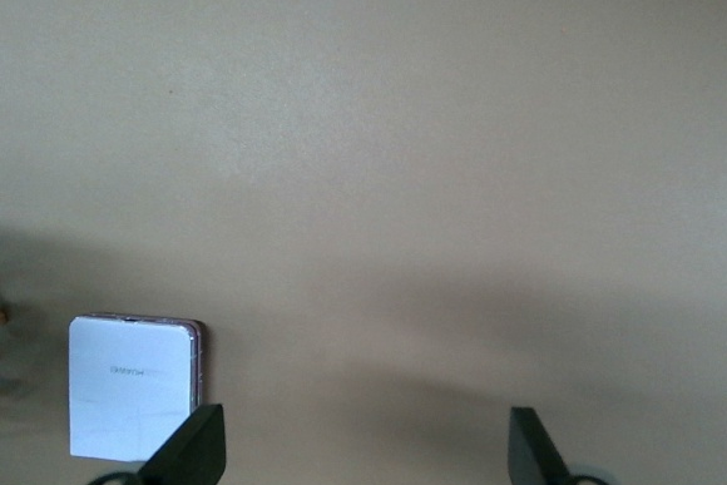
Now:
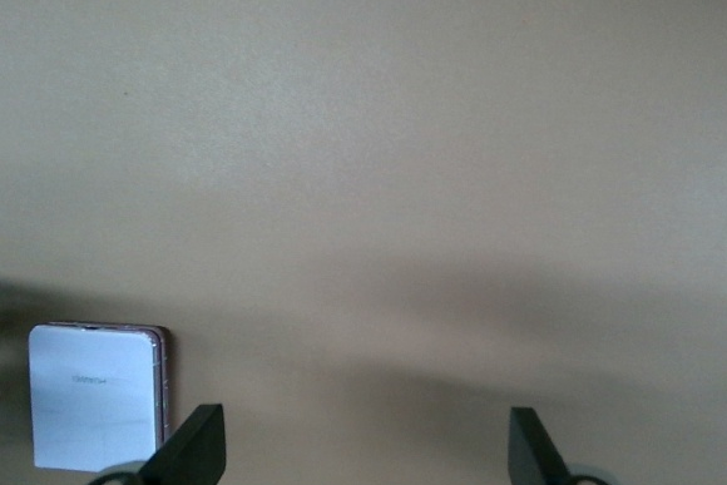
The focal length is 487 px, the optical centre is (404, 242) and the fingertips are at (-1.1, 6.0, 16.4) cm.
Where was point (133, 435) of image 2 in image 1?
[168, 427]
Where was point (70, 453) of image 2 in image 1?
[106, 442]
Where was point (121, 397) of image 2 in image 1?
[157, 389]
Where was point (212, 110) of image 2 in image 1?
[254, 110]
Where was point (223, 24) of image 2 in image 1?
[268, 26]
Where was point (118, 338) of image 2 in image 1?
[157, 331]
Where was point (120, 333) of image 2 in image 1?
[159, 326]
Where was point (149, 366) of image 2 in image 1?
[186, 359]
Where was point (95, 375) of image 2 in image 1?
[133, 366]
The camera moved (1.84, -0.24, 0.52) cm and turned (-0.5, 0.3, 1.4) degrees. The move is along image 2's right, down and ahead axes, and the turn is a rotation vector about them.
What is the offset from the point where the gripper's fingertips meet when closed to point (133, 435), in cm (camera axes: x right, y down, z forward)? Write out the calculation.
In image 1: (168, 427)
Lens distortion: small
Corrected for the turn = (168, 427) rotated by (0.5, -0.3, -1.4) degrees = (170, 428)
Disparity in x = 170 - 133 = 37 px
Pixels from centre = 170 - 404 = -234 px
Depth = (focal length · move right - pixels from centre · move ahead) / disparity = (487 · 1.84 - (-234) · 0.52) / 37 = (896.08 - (-121.68)) / 37 = 1017.76 / 37 = 27.5 cm
Right of the camera ≈ -15.5 cm
Down from the camera ≈ 11.1 cm
From the fingertips = (right, down, depth) - fingertips = (-15.5, 11.1, 27.5) - (-1.1, 6.0, 16.4) = (-14.4, 5.1, 11.1) cm
Between the fingers? no
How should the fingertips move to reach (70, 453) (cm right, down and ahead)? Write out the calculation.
In image 1: (106, 442)
Lens distortion: small
Corrected for the turn = (106, 442) rotated by (0.5, -0.3, -1.4) degrees = (108, 445)
Disparity in x = 108 - 70 = 38 px
Pixels from centre = 108 - 404 = -296 px
Depth = (focal length · move right - pixels from centre · move ahead) / disparity = (487 · 1.84 - (-296) · 0.52) / 38 = (896.08 - (-153.92)) / 38 = 1050 / 38 = 27.6 cm
Right of the camera ≈ -19.2 cm
Down from the camera ≈ 12.1 cm
From the fingertips = (right, down, depth) - fingertips = (-19.2, 12.1, 27.6) - (-1.1, 6.0, 16.4) = (-18.1, 6.1, 11.2) cm
Between the fingers? no
